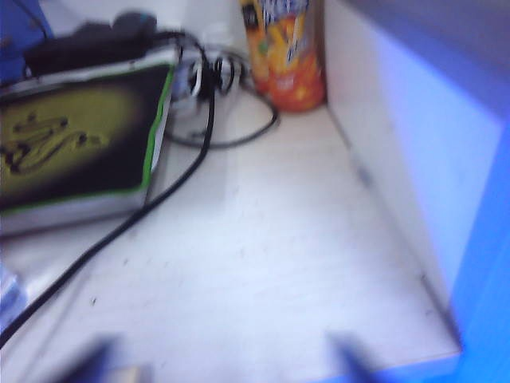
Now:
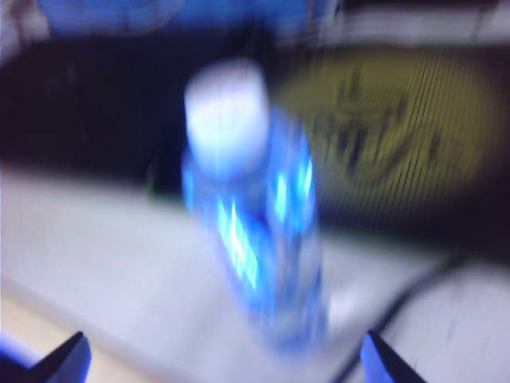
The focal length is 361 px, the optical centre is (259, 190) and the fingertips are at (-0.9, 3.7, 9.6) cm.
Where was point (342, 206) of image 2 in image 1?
[4, 194]
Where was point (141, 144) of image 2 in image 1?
out of view
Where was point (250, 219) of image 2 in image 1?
out of view
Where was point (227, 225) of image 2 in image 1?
out of view
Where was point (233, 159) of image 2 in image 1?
out of view
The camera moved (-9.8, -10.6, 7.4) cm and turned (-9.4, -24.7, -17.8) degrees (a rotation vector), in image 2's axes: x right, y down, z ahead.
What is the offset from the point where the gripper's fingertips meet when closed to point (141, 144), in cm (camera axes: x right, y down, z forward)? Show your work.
Match in image 1: out of view, so can't triangulate
Estimated depth ~ 30.9 cm
Right of the camera = (x - centre x) * depth / focal length = (141 - 259) * 30.9 / 361 = -10.1 cm
Down from the camera = (y - centre y) * depth / focal length = (144 - 190) * 30.9 / 361 = -3.9 cm
From the fingertips = (right, down, depth) - fingertips = (-10.1, -3.9, 30.9) - (-0.9, 3.7, 9.6) = (-9.2, -7.6, 21.3) cm
Would the fingertips close on that exact spot? no
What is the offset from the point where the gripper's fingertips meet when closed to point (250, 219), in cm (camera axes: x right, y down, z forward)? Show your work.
Match in image 1: out of view, so can't triangulate
Estimated depth ~ 16.7 cm
Right of the camera = (x - centre x) * depth / focal length = (250 - 259) * 16.7 / 361 = -0.4 cm
Down from the camera = (y - centre y) * depth / focal length = (219 - 190) * 16.7 / 361 = 1.3 cm
From the fingertips = (right, down, depth) - fingertips = (-0.4, 1.3, 16.7) - (-0.9, 3.7, 9.6) = (0.5, -2.4, 7.1) cm
Would the fingertips close on that exact spot? no
